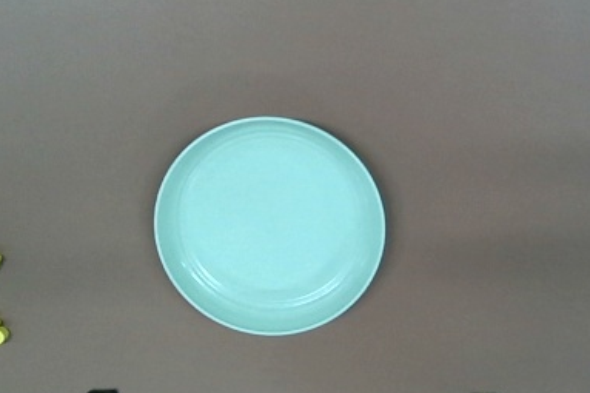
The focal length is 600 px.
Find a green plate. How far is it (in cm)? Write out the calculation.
Position in the image: (271, 224)
Endpoints: (154, 226), (385, 226)
Span in pixels = 385 - 154 = 231 px
Physical span ≈ 19.9 cm
Distance from the camera = focal length * physical span / span in pixels = 600 * 19.9 / 231 = 51.7 cm
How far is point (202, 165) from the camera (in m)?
0.514
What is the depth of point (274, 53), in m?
0.497
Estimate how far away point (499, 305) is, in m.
0.557
